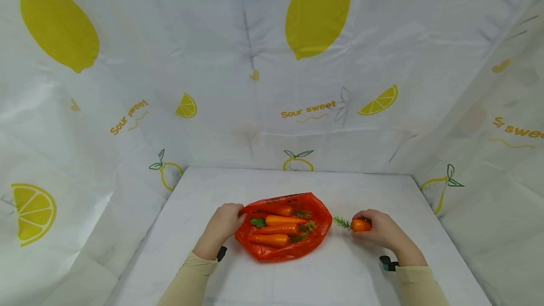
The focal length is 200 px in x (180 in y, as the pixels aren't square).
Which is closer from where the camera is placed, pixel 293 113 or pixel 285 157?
pixel 293 113

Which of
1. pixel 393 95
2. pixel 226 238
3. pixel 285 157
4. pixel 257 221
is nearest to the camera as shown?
pixel 226 238

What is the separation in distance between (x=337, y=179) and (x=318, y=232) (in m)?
0.318

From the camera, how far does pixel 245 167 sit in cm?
90.0

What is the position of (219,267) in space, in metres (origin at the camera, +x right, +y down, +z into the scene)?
(-0.141, 0.384, 0.603)

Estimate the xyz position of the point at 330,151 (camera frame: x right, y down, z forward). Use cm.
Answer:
(24.7, -0.8, 77.4)

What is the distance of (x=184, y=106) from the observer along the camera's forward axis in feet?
2.156

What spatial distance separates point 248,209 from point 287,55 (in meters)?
0.500

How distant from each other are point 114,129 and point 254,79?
46.6 cm

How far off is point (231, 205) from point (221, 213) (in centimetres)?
4.0

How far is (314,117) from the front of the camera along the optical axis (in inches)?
25.21

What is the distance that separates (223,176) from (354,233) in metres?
0.557

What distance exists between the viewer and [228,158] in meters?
0.873

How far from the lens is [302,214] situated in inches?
27.15

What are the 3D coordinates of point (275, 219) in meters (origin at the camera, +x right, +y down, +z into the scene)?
(0.030, 0.250, 0.675)

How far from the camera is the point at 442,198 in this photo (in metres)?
0.662

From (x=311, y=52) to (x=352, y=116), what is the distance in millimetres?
269

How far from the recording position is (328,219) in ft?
1.981

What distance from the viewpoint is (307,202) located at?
2.217ft

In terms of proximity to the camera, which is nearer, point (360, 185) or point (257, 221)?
point (257, 221)

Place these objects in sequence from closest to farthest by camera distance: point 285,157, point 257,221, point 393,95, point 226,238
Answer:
point 226,238 < point 393,95 < point 257,221 < point 285,157

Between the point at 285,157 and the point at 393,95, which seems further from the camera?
the point at 285,157

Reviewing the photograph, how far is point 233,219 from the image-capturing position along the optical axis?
1.792 feet
